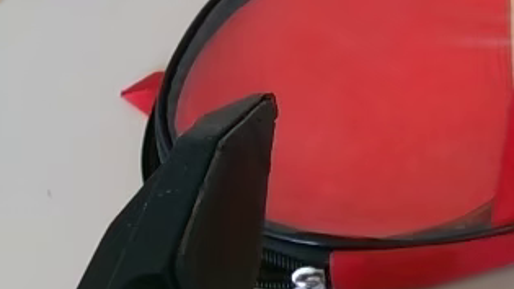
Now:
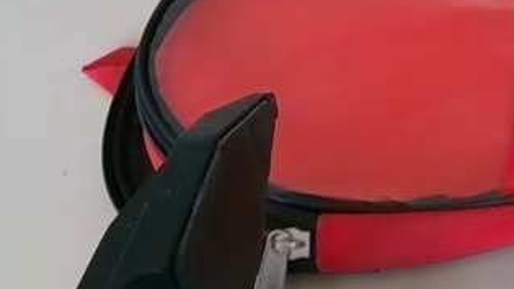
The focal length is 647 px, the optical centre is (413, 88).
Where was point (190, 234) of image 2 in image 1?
on the gripper
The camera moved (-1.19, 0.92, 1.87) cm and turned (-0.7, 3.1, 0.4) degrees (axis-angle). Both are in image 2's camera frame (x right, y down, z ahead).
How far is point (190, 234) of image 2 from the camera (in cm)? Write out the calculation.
Match in image 1: it moves with the camera, so can't triangulate
Estimated depth: about 8.2 cm
